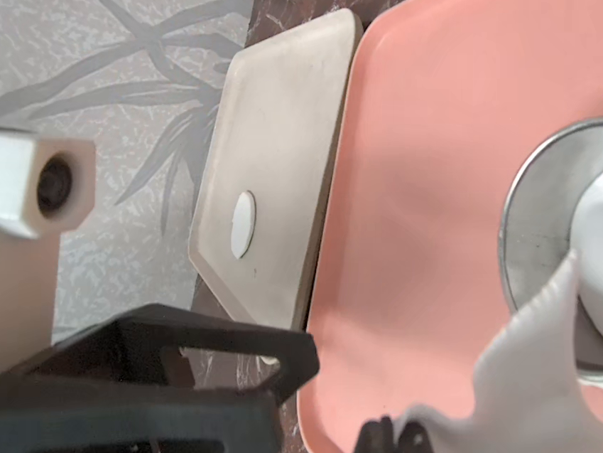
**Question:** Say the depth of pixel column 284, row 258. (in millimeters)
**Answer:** The camera is 425 millimeters from pixel column 284, row 258.

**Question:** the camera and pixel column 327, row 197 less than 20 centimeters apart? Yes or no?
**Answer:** no

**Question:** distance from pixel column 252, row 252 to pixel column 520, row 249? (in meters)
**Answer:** About 0.358 meters apart.

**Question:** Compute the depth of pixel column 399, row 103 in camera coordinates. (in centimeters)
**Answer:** 29.3 centimeters, roughly.

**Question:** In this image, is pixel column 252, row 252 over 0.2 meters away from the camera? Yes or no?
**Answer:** yes

